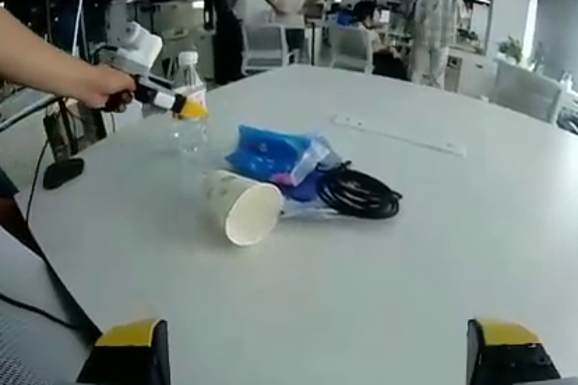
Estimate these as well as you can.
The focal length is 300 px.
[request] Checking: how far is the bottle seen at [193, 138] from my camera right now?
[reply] 485 millimeters
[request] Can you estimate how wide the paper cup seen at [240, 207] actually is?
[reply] 84 millimeters
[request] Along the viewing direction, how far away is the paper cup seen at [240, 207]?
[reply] 299 millimeters
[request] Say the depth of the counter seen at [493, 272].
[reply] 290 millimeters
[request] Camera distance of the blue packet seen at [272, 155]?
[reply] 429 millimeters
